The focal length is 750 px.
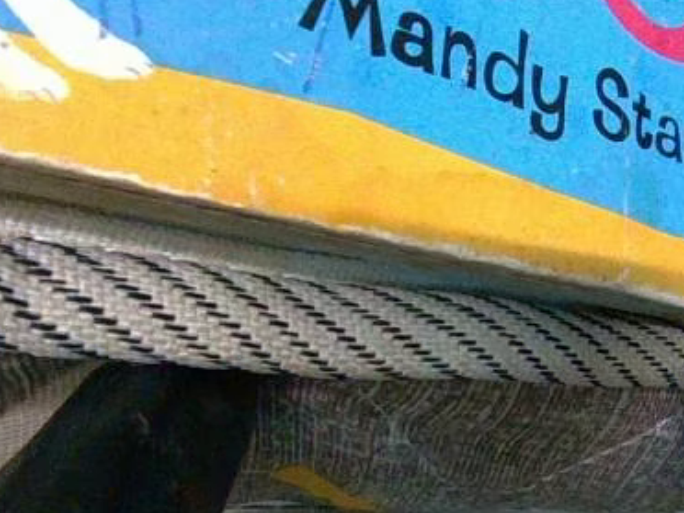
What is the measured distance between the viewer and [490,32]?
3.04 inches

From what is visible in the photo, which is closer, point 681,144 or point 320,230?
point 320,230

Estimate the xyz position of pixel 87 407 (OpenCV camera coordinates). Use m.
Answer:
(-0.023, 0.014, 0.070)

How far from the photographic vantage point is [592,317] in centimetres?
8.6

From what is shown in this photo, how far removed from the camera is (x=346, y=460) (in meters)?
0.105

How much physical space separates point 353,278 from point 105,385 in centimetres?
2.6

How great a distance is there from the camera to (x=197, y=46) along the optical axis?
0.216 feet

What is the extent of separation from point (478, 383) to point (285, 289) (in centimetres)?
3.0

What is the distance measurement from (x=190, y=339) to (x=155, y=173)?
0.017 m

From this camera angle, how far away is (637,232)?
0.260 feet

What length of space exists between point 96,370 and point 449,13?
1.97 inches

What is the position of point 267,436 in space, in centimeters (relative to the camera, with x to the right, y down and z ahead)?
(-1.0, 2.4, 9.9)

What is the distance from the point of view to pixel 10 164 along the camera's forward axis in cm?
6.0

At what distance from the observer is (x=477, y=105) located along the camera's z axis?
74 mm

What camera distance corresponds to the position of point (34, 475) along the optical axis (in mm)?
64

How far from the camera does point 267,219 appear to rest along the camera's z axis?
0.065 m

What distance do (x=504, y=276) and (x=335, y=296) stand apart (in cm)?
1.7

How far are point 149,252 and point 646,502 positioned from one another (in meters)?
0.103

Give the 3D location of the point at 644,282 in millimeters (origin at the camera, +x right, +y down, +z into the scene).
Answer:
(33, 3, 79)
